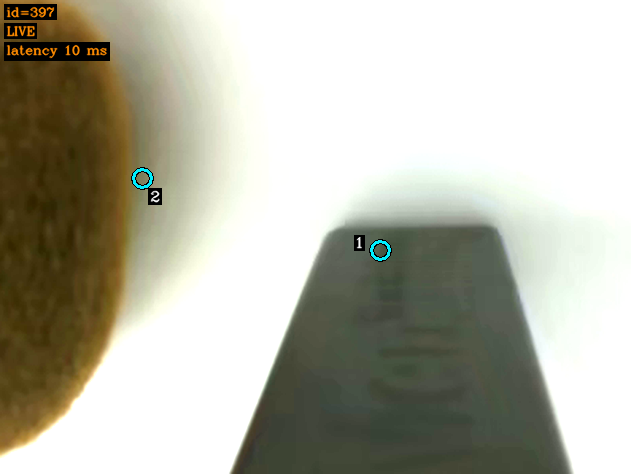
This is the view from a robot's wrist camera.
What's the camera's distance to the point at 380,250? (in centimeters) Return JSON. {"result_cm": 16.5}
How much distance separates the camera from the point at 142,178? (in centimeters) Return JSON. {"result_cm": 18.5}
